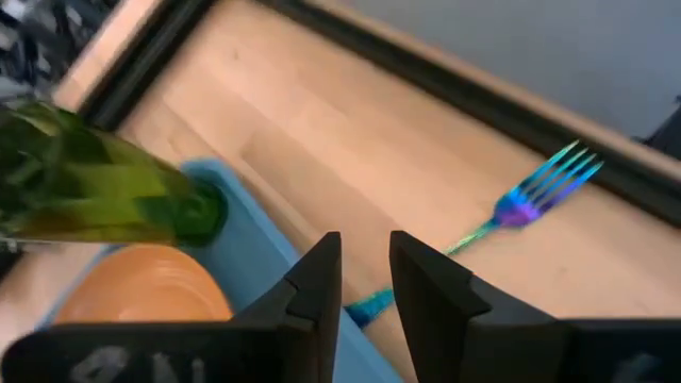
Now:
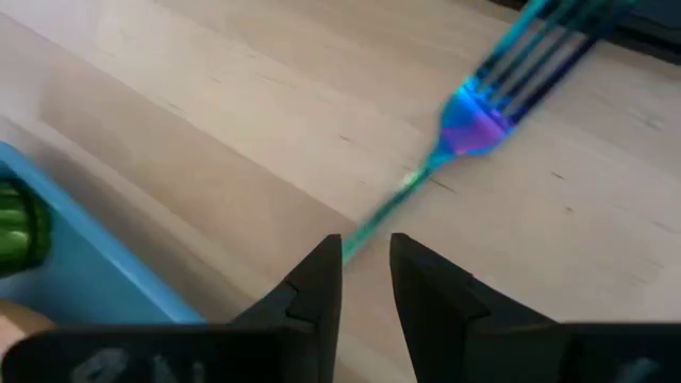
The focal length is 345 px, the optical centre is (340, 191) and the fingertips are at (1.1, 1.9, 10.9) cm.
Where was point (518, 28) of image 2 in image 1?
[543, 169]
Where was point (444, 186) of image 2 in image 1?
[493, 244]
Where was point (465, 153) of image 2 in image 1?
[508, 226]
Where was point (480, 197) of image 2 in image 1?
[514, 253]
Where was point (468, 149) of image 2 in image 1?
[509, 223]
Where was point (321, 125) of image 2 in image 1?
[422, 193]
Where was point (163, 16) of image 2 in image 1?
[340, 118]
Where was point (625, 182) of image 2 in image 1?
[595, 260]
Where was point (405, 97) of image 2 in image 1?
[477, 189]
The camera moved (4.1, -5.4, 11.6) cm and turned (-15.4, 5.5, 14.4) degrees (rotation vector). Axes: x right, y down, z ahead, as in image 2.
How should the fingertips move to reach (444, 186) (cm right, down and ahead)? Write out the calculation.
In image 1: (493, 244)
Lens distortion: small
Corrected for the turn = (493, 244) rotated by (15.4, -5.5, -14.4) degrees = (453, 117)
Parallax in y = 117 - 186 = -69 px
Pixels from centre = 117 - 191 = -74 px
Depth = (focal length × move down - pixels from centre × move ahead) / parallax = (345 × (-5.4) - (-74) × 11.6) / (-69) = (-1863 - (-858.4)) / (-69) = -1004.6 / (-69) = 14.6 cm
Right of the camera = (x - centre x) × depth / focal length = (444 - 340) × 14.6 / 345 = 4.4 cm
Down from the camera = (y - centre y) × depth / focal length = (186 - 191) × 14.6 / 345 = -0.2 cm
Offset = (right, down, depth) - fingertips = (4.4, -0.2, 14.6) - (1.1, 1.9, 10.9) = (3.3, -2.1, 3.7) cm
Between the fingers? no
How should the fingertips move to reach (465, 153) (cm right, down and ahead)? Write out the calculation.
In image 1: (508, 226)
Lens distortion: small
Corrected for the turn = (508, 226) rotated by (15.4, -5.5, -14.4) degrees = (464, 96)
Parallax in y = 96 - 153 = -57 px
Pixels from centre = 96 - 191 = -95 px
Depth = (focal length × move down - pixels from centre × move ahead) / parallax = (345 × (-5.4) - (-95) × 11.6) / (-57) = (-1863 - (-1102)) / (-57) = -761 / (-57) = 13.4 cm
Right of the camera = (x - centre x) × depth / focal length = (465 - 340) × 13.4 / 345 = 4.9 cm
Down from the camera = (y - centre y) × depth / focal length = (153 - 191) × 13.4 / 345 = -1.5 cm
Offset = (right, down, depth) - fingertips = (4.9, -1.5, 13.4) - (1.1, 1.9, 10.9) = (3.8, -3.4, 2.5) cm
Between the fingers? no
